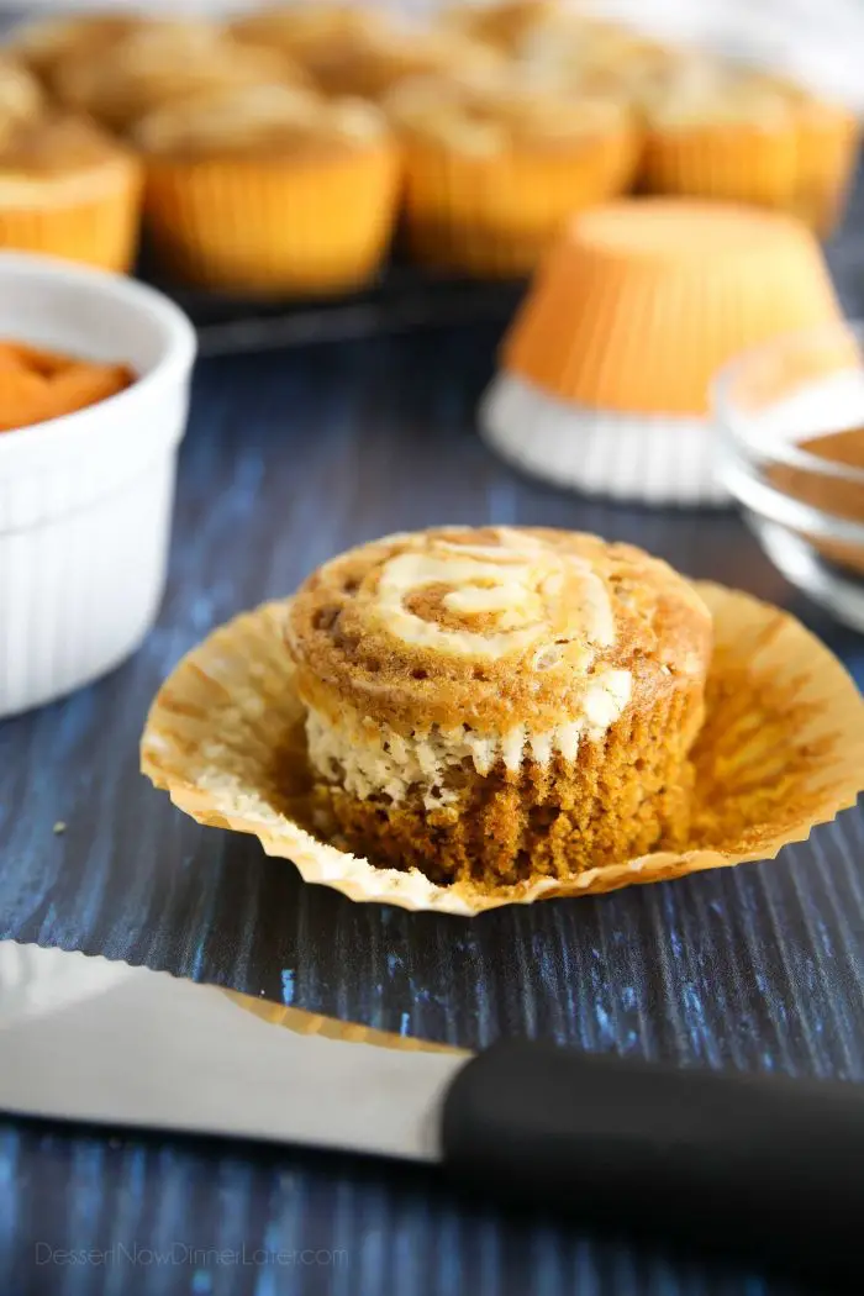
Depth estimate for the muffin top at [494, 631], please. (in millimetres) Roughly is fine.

~334 mm

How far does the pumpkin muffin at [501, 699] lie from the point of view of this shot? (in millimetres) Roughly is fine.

~325 mm

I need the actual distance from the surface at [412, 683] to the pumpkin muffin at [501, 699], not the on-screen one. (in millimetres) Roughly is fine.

~13 mm

